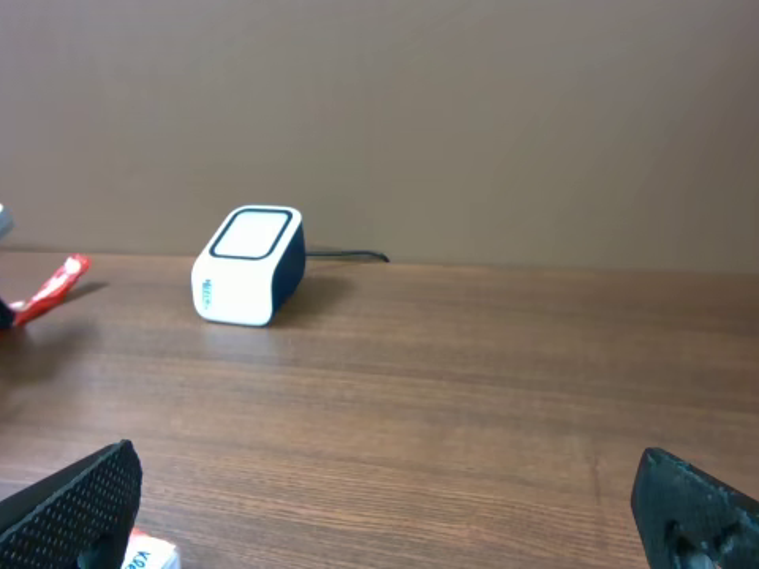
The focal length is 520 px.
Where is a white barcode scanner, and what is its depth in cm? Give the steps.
Position in the image: (250, 263)
Endpoints: (193, 265), (304, 265)
Span in the image = 304 − 193 = 111 px
Physical span ≈ 11.2 cm
Depth = focal length × physical span / span in the image = 520 × 11.2 / 111 = 52.5 cm
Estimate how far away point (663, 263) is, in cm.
58.4
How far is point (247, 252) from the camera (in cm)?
51.4
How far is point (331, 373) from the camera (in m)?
0.436
